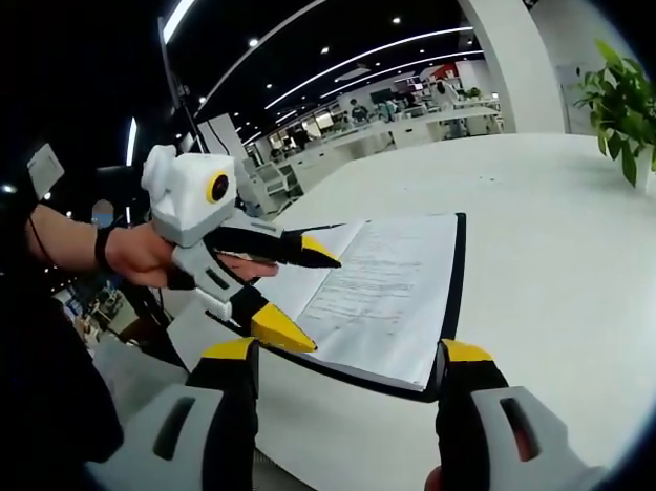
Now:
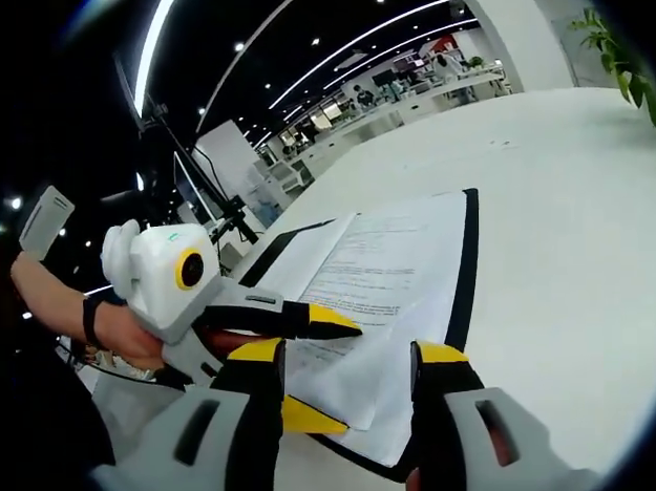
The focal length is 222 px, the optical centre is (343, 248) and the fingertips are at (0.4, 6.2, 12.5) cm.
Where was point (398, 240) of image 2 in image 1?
[397, 251]
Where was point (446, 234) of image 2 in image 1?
[439, 250]
